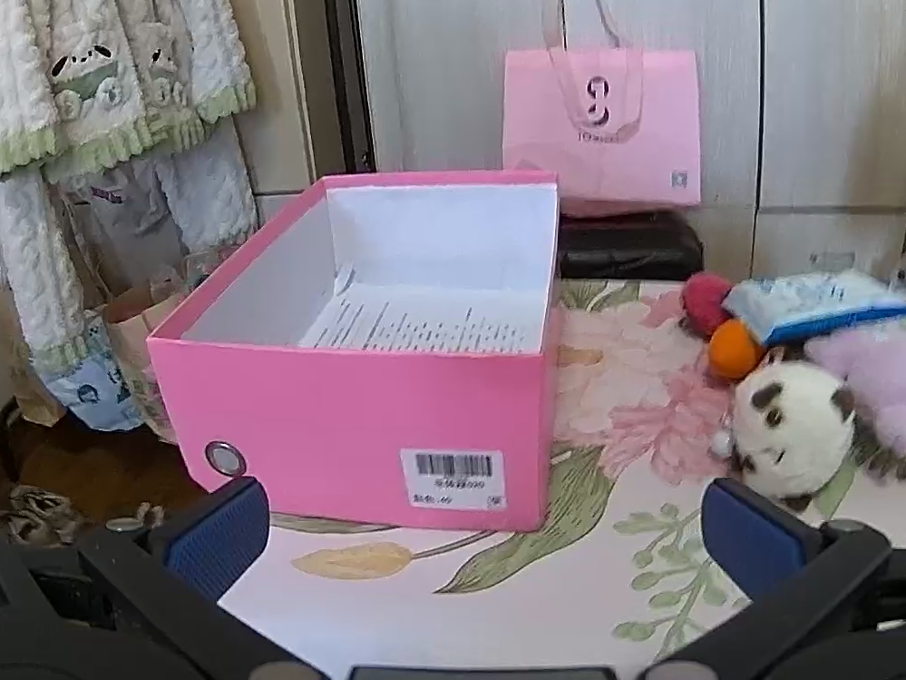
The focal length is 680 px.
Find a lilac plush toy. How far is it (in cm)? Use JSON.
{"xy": [901, 377], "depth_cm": 34.3}
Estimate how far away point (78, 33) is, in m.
0.823
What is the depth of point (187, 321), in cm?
35.4
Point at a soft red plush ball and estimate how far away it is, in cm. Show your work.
Pixel: (705, 291)
Edge pixels: (703, 337), (709, 273)
Apparent span = √((709 − 703)² + (337 − 273)²) = 64 px
Real span ≈ 4.9 cm
Depth = focal length × real span / apparent span = 680 × 4.9 / 64 = 52.1 cm
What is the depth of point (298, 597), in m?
0.306
